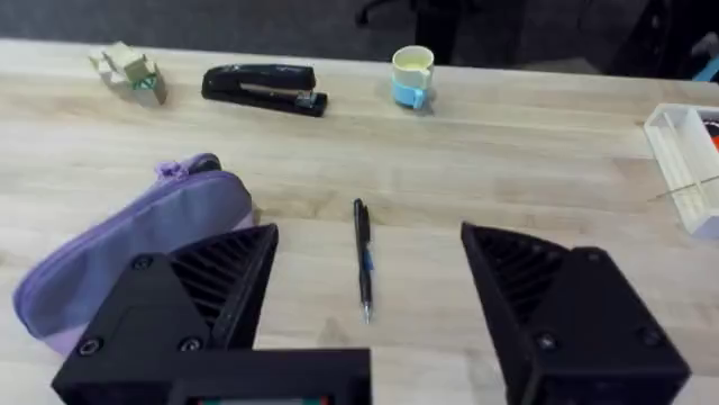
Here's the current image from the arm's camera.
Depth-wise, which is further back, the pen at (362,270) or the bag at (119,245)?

It would be the pen.

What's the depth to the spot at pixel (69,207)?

486 mm.

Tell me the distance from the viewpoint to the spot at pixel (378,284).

Around 431 mm.

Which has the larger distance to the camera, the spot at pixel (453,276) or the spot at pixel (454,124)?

It would be the spot at pixel (454,124).

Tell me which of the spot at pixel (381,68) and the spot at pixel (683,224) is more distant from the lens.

the spot at pixel (381,68)

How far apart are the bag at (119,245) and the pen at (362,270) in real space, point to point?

Looks like 227 mm.

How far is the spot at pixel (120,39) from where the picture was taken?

Around 2285 mm.

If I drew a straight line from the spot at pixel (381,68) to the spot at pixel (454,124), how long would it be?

Approximately 164 mm.

